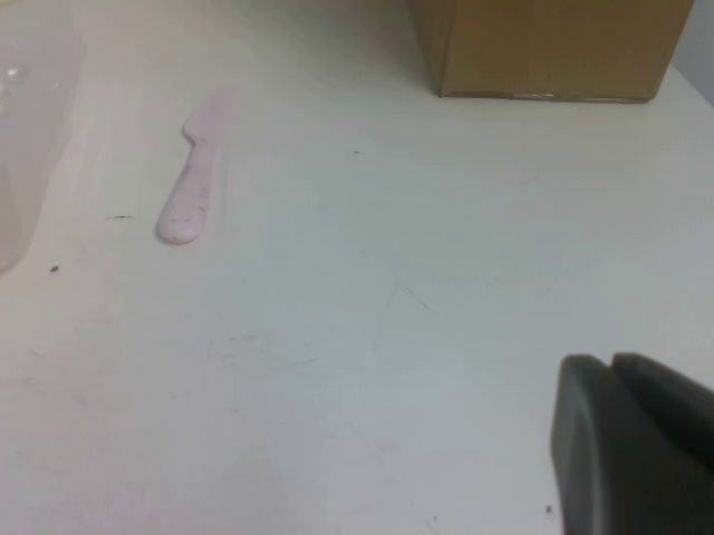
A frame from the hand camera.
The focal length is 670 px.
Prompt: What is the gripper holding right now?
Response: The gripper does not appear to be holding anything.

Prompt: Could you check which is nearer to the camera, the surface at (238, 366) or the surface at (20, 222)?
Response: The surface at (238, 366).

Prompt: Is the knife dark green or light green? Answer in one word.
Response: Pink

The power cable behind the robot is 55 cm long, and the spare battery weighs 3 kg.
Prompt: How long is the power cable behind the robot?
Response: 55 cm

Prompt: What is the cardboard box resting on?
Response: The cardboard box is on a white tabletop.

